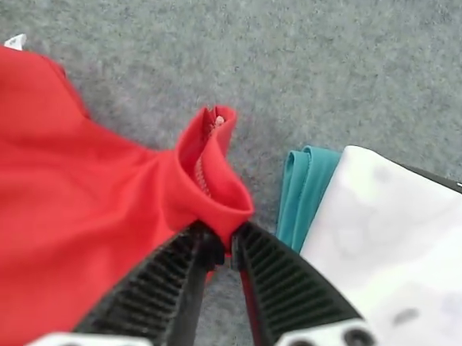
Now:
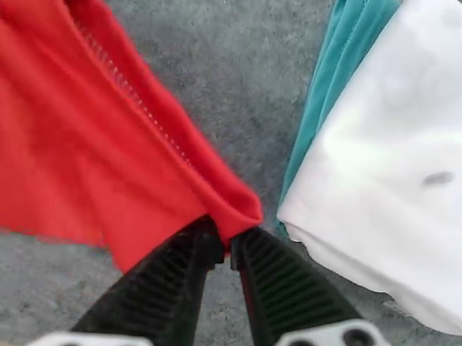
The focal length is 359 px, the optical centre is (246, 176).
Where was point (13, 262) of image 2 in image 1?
out of view
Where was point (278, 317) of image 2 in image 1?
on the gripper
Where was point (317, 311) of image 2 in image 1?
on the gripper
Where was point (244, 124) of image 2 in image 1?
[223, 281]
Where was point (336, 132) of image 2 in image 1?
hidden
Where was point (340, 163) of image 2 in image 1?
hidden
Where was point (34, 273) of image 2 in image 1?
out of view
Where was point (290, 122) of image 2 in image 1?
hidden
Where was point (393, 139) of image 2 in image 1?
[356, 283]
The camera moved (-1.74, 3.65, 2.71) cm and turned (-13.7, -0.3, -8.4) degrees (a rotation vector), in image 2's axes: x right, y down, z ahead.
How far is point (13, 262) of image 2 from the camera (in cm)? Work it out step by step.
Match in image 1: out of view, so can't triangulate
Estimated depth ~ 17.9 cm
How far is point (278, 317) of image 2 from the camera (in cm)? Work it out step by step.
Match in image 1: it moves with the camera, so can't triangulate
Estimated depth ~ 8.6 cm
